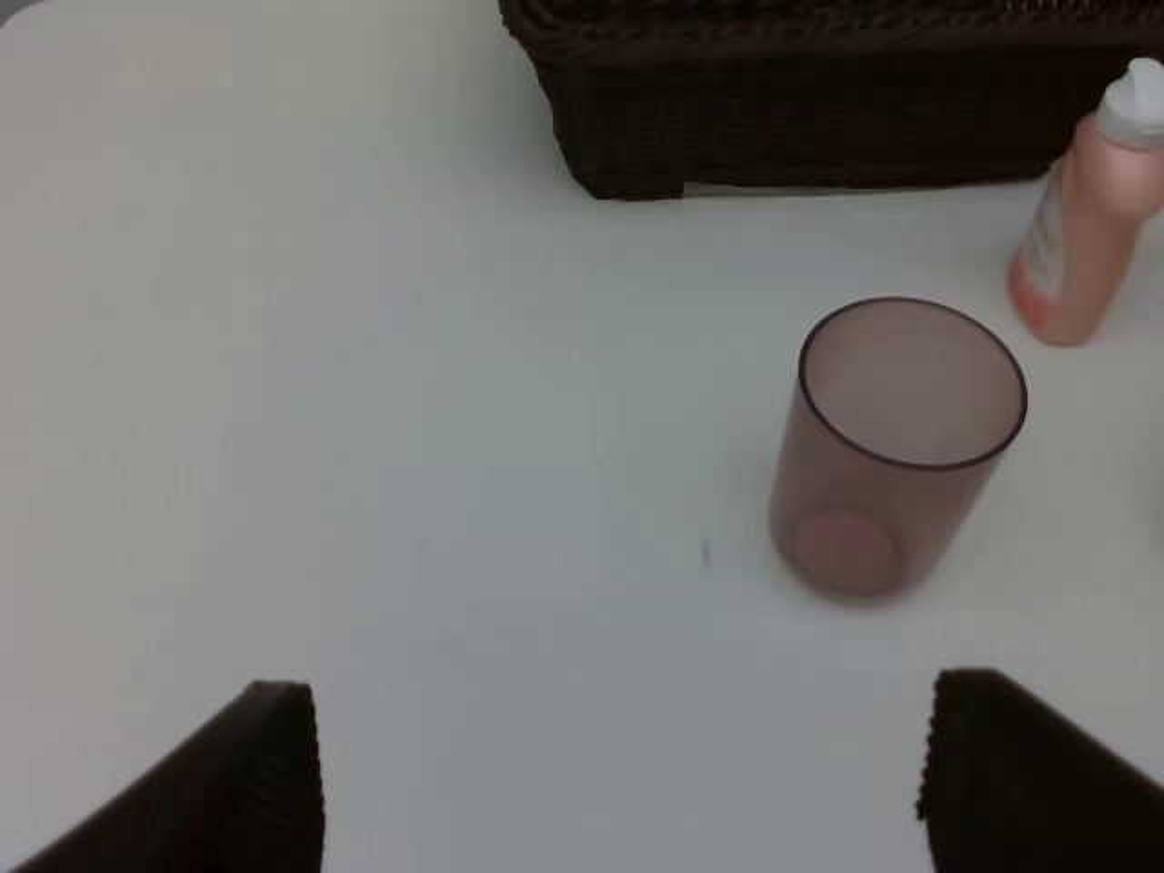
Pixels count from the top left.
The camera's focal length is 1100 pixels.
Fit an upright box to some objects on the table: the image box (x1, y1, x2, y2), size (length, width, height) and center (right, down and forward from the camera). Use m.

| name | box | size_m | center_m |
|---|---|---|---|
| translucent brown cup | [769, 298, 1028, 598] | [0.066, 0.066, 0.099] | [0.101, 0.012, 0.378] |

